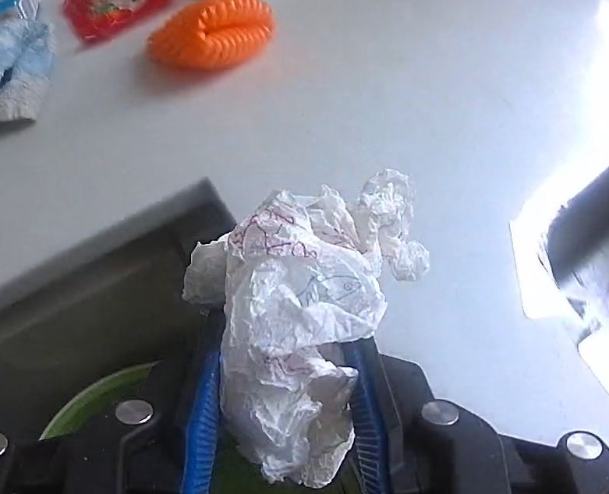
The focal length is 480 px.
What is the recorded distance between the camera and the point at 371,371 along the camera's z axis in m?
0.095

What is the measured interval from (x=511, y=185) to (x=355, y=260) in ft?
0.512

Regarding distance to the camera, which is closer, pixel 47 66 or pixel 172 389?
pixel 172 389

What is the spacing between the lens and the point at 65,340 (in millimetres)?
298

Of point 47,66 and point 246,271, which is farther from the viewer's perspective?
point 47,66

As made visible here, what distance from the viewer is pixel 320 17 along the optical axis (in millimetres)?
316

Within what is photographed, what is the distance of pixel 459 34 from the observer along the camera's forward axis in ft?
0.984

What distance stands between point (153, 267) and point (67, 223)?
2.76 inches

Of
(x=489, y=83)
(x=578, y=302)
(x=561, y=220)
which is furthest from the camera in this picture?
(x=489, y=83)

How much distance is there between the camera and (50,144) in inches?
10.46

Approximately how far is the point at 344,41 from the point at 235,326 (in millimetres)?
249

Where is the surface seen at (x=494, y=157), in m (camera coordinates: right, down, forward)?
(0.102, -0.046, 0.241)

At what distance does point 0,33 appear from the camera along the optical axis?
0.259 metres

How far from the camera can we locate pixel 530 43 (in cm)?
29.5

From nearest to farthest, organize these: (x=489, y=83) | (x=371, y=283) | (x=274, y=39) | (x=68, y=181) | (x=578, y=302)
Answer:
(x=371, y=283) → (x=578, y=302) → (x=68, y=181) → (x=489, y=83) → (x=274, y=39)

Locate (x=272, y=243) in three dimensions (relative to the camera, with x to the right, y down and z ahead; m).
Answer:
(-0.008, -0.001, 0.116)

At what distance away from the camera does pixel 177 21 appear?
0.859ft

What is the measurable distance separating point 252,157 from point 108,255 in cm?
10.2

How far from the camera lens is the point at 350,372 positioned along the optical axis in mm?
99

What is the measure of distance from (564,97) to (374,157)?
0.139m

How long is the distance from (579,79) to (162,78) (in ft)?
0.919

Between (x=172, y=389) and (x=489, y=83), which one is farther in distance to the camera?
(x=489, y=83)

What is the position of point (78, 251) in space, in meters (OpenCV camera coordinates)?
(-0.116, 0.004, 0.229)
